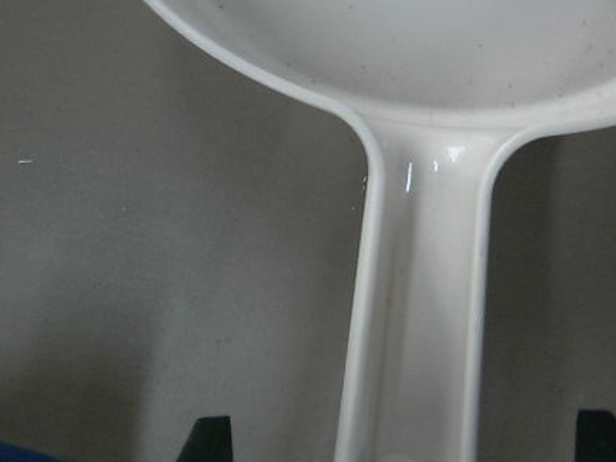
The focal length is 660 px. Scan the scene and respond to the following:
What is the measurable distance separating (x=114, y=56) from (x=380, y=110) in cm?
9.2

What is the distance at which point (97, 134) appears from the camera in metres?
0.23

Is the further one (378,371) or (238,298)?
(238,298)

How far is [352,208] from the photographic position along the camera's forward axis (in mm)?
222

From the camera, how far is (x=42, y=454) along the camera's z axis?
0.23 m

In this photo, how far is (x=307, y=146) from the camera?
223 millimetres

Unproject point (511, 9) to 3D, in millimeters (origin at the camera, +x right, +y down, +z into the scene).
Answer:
(68, -74, 216)

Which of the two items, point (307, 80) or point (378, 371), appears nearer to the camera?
point (378, 371)

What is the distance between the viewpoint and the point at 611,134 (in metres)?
0.21

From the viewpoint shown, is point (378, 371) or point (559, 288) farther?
point (559, 288)

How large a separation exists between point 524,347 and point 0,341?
17.5 centimetres

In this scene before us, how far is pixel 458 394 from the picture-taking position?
149 millimetres

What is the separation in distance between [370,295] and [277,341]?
0.270 feet

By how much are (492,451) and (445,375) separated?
8.7 centimetres

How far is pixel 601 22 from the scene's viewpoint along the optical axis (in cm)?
21.3

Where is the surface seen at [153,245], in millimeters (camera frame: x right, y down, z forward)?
(-52, 5, 228)

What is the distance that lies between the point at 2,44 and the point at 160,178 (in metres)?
0.07

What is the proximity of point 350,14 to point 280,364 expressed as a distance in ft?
0.39

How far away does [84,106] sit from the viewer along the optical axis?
22.9 cm

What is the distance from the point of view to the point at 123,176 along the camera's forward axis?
22.8 centimetres

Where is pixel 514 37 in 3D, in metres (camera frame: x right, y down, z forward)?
(0.069, -0.065, 0.216)
